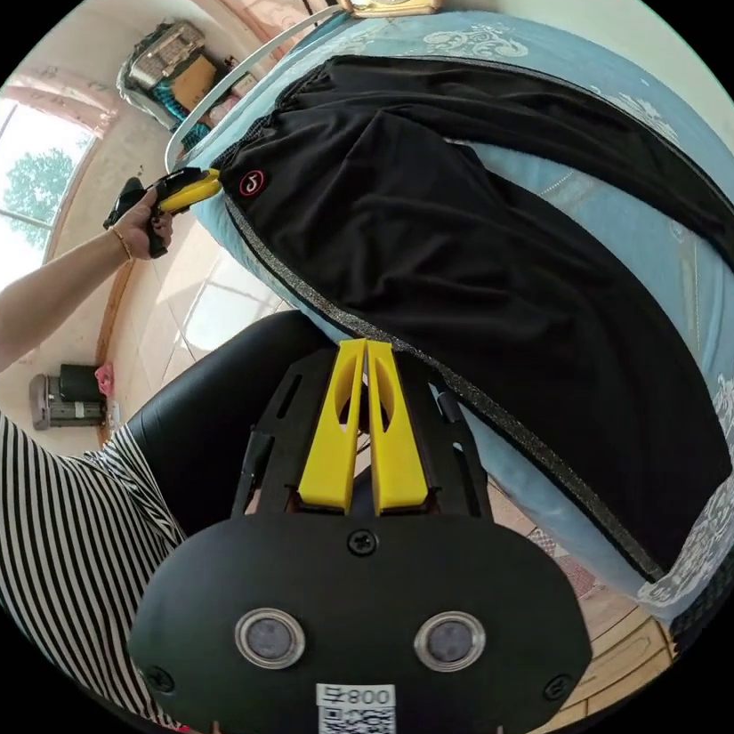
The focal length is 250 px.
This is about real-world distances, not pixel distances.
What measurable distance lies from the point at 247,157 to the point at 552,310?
0.333 m

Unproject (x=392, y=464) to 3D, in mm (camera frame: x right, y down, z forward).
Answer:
(7, 28, 70)

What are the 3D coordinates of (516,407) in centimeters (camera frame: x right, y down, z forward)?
(8.2, 2.3, 12.3)

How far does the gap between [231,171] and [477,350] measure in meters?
0.325

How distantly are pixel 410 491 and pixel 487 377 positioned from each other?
3.56 inches

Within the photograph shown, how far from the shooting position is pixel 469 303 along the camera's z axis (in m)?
0.135

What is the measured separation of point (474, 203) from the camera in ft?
0.436

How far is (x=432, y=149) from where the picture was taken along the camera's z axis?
14.1cm

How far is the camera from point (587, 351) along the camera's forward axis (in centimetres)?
11.1

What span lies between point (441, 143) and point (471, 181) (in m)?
0.046

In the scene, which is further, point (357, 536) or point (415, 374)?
point (415, 374)

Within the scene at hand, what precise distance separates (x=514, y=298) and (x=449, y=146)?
13.0 centimetres

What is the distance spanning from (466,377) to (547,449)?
0.064 m

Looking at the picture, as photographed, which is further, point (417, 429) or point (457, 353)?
point (457, 353)

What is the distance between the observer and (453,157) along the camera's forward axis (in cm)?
13.6

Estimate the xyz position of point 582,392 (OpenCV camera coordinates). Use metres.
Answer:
(0.124, 0.017, 0.112)

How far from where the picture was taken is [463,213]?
0.134 meters

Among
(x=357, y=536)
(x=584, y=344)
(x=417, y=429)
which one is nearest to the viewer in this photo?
(x=357, y=536)

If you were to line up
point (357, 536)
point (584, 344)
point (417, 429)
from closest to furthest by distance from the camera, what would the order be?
point (357, 536) → point (417, 429) → point (584, 344)

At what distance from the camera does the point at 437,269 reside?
5.65 inches

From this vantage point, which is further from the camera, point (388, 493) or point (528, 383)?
point (528, 383)

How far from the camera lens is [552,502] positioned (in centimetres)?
11.2

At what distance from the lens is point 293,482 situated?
63mm
